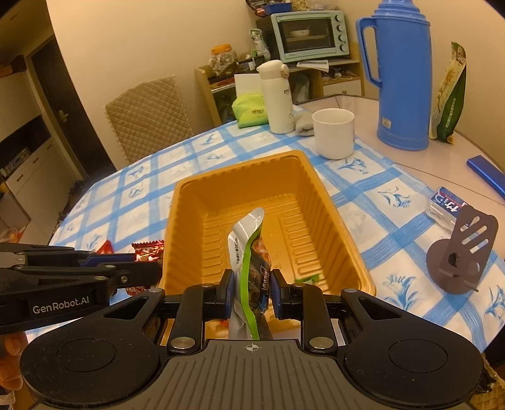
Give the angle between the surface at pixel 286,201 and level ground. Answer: 3°
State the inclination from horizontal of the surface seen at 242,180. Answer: 74°
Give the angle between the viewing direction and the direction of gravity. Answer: 50°
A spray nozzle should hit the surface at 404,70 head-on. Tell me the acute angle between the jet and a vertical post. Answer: 89°
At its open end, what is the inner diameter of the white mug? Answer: 0.075m
